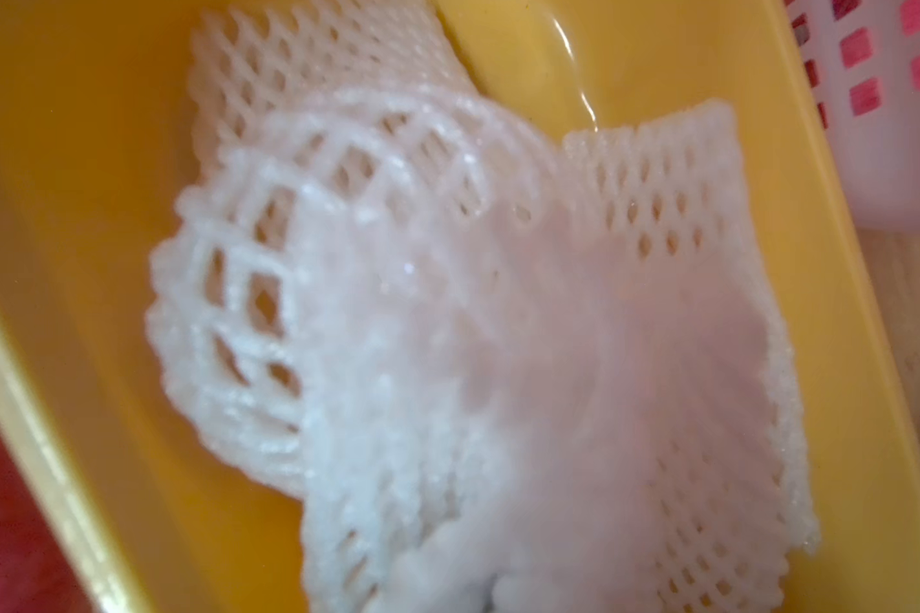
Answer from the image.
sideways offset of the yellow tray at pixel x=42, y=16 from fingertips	3 inches left
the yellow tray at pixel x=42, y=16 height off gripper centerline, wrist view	4 inches up
